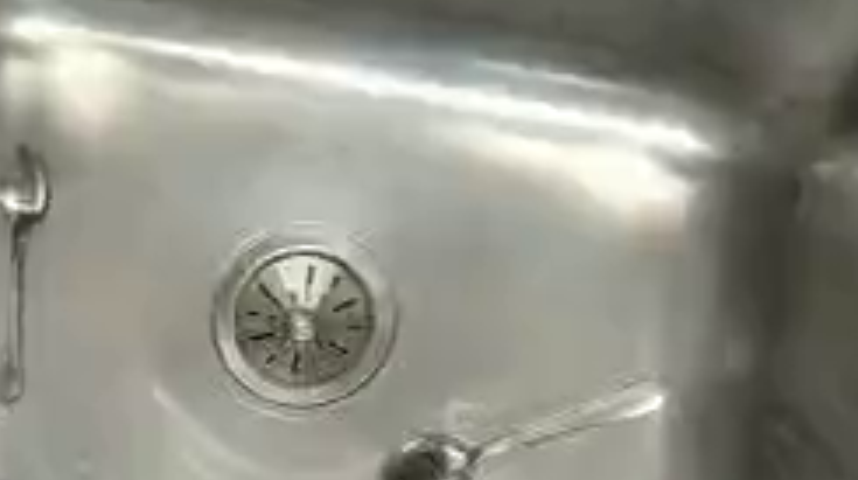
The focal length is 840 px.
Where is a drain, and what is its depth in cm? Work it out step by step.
Pixel: (302, 313)
Edges: (215, 324), (390, 324)
Size in pixels = 390 − 215 = 175 px
Physical size ≈ 10.5 cm
Depth = focal length × physical size / size in pixels = 840 × 10.5 / 175 = 50.4 cm
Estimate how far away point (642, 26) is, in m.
0.471
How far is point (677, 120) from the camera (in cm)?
50.3
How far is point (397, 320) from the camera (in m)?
0.503
